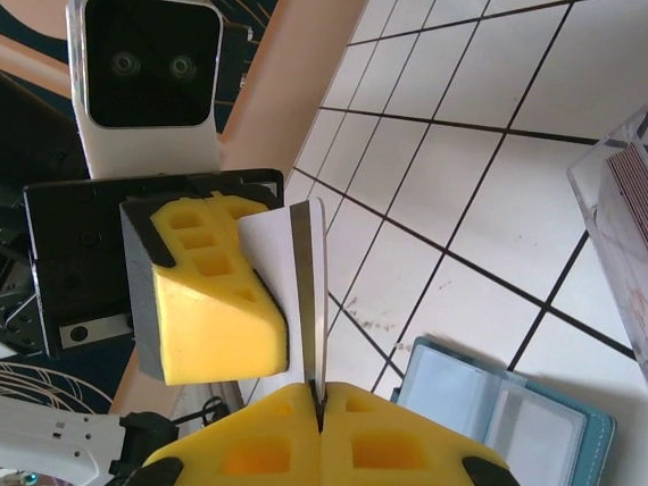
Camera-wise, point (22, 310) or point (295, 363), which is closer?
point (295, 363)

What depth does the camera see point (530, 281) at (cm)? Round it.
28

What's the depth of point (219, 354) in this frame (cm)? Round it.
11

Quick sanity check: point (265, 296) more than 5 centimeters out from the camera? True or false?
true

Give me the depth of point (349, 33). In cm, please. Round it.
69

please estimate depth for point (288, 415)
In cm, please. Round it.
8

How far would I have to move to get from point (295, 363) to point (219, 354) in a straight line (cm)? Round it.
2

